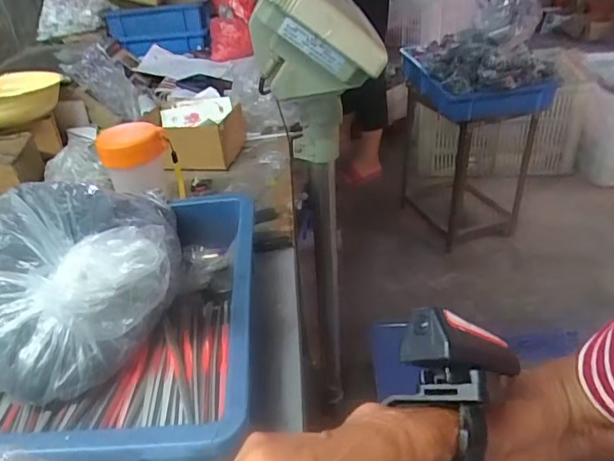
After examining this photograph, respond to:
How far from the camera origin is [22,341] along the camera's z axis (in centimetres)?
31.6

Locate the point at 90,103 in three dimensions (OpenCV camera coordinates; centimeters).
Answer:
(-40.9, -24.1, 92.0)

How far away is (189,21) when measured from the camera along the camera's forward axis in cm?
135.5

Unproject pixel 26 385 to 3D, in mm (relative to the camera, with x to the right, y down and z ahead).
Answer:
(-186, 103, 319)

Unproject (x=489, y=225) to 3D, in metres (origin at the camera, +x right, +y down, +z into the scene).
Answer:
(0.568, -0.014, 1.610)

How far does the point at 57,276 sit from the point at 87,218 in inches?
2.31

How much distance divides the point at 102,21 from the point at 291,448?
4.654 feet

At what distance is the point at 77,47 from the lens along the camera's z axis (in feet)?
4.335

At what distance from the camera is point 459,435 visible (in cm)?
25.9

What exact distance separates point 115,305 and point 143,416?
0.080 m

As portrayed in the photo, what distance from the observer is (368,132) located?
2079mm

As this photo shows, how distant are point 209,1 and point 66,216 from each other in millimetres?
1192

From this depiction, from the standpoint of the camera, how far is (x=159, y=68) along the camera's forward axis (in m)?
1.258

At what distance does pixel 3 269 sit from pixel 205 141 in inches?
16.60

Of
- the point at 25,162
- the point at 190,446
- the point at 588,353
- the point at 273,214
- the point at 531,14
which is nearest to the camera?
the point at 190,446

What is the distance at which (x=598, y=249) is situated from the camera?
1458 millimetres

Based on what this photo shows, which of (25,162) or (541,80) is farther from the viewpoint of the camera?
(541,80)

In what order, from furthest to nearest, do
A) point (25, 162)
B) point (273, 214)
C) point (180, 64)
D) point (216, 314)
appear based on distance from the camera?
point (180, 64), point (25, 162), point (273, 214), point (216, 314)

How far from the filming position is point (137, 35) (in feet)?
4.603

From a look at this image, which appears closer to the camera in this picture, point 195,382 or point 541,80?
point 195,382

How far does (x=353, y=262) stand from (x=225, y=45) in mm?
730

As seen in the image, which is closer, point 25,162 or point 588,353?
point 588,353

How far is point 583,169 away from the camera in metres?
1.782
